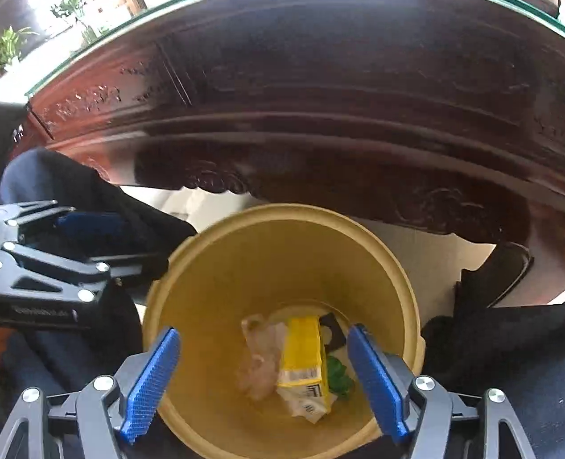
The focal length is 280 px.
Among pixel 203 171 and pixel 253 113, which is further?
pixel 203 171

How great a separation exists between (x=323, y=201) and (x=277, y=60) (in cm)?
15.9

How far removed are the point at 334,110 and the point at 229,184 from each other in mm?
167

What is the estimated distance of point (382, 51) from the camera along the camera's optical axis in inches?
6.49

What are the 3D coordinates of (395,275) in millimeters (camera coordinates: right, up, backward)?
(111, -43, -249)

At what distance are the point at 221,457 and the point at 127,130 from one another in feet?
1.38

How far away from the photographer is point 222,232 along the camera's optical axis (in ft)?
1.03

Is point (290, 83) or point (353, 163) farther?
point (353, 163)

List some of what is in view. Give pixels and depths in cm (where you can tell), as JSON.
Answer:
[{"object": "crumpled plastic wrap", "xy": [261, 360], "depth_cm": 42.1}, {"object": "tan bin", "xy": [393, 270], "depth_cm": 25.3}, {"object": "yellow carton", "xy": [303, 355]}]

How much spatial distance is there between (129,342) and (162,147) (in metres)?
0.25

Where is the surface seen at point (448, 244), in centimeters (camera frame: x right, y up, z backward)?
(36.7, -2.3, -52.3)

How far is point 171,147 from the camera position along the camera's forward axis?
1.085ft

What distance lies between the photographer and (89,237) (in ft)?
0.60

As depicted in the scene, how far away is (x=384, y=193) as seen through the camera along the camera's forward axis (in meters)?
0.26

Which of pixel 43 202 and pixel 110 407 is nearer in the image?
pixel 110 407

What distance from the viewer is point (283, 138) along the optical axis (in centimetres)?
26.6

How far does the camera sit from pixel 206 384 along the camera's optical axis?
0.31 metres

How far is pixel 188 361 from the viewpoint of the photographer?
0.30 metres
